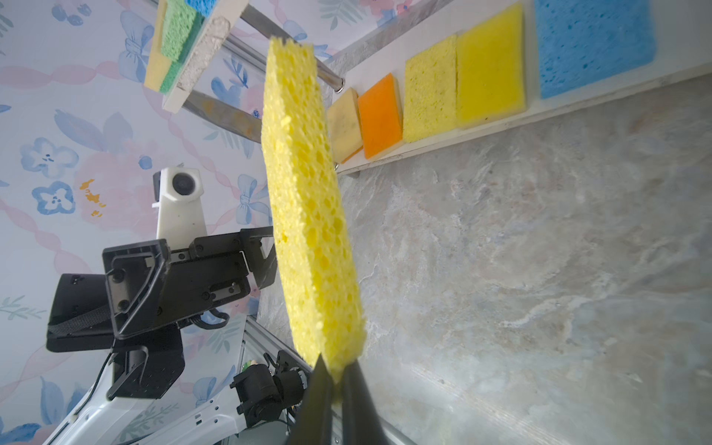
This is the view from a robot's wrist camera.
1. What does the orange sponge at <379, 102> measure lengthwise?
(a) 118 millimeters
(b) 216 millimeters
a
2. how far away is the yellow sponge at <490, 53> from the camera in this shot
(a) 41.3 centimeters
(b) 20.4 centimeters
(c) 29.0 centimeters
c
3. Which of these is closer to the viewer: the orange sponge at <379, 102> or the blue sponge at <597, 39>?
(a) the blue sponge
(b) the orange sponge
a
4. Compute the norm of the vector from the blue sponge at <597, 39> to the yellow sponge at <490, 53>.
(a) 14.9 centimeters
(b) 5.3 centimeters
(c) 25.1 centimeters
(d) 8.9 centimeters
d
